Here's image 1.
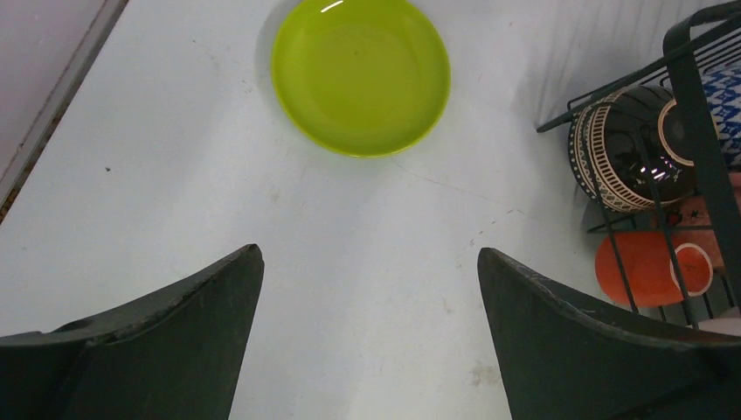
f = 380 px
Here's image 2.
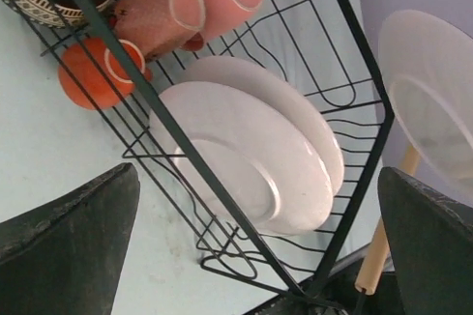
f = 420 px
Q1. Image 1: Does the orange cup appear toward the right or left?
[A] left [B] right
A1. [B]

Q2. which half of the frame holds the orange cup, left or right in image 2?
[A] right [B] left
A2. [B]

